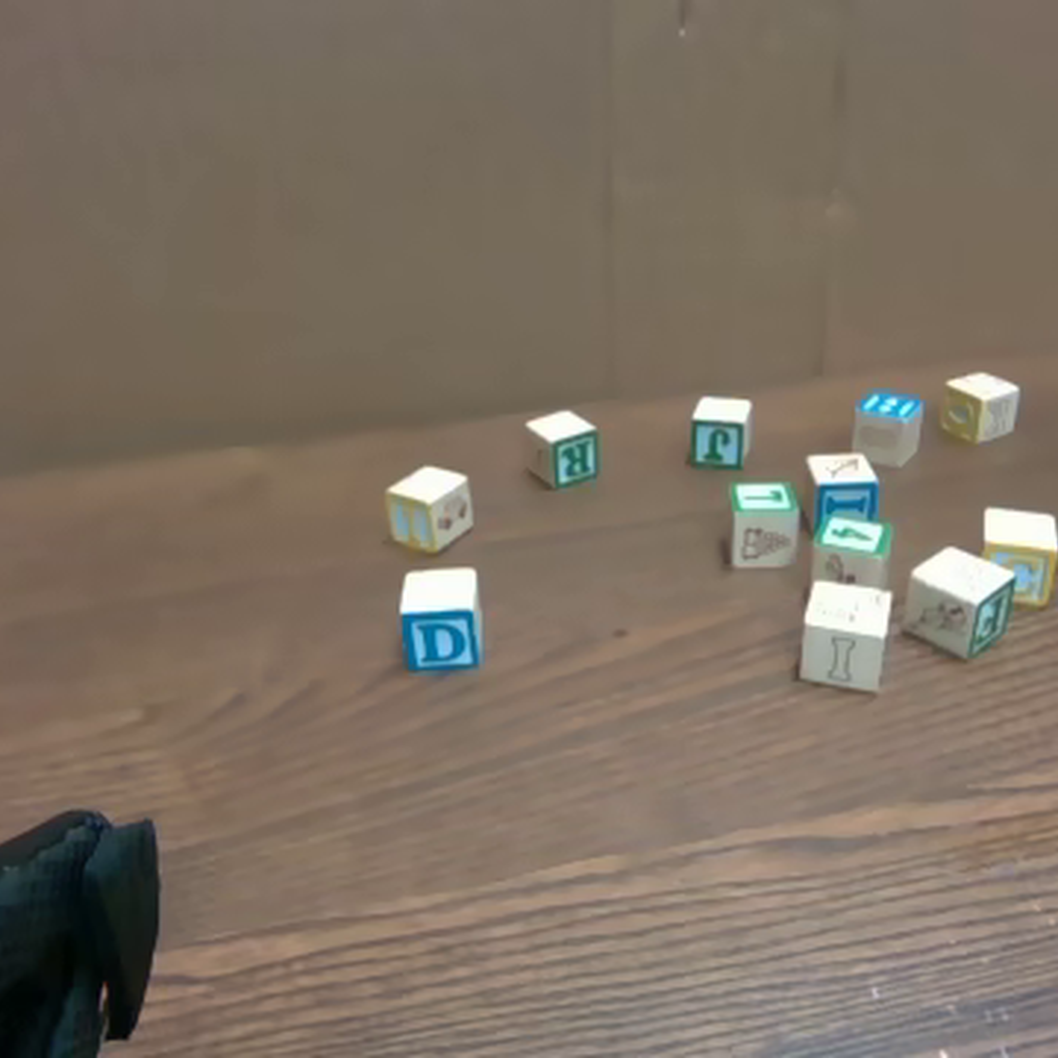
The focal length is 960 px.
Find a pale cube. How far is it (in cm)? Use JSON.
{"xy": [847, 612], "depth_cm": 36.9}
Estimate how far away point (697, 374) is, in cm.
63.8
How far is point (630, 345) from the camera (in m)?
0.62
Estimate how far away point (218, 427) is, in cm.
59.7
